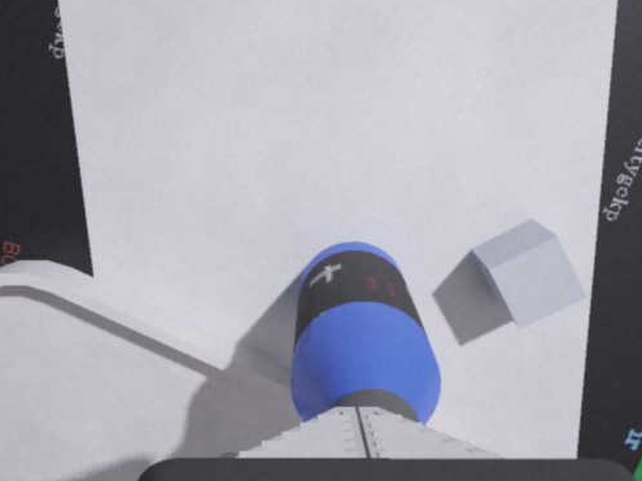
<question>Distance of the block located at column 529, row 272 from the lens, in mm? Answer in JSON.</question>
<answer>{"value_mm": 267}</answer>
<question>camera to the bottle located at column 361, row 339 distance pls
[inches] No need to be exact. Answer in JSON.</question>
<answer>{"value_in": 8}</answer>
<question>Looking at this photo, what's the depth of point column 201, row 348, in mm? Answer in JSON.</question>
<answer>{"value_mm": 291}</answer>
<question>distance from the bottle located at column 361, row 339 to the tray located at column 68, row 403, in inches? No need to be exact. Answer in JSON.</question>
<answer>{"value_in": 8}</answer>
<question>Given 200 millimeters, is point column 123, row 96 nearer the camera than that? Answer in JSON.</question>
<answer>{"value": false}</answer>
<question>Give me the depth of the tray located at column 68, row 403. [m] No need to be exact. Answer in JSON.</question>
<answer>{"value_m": 0.32}</answer>
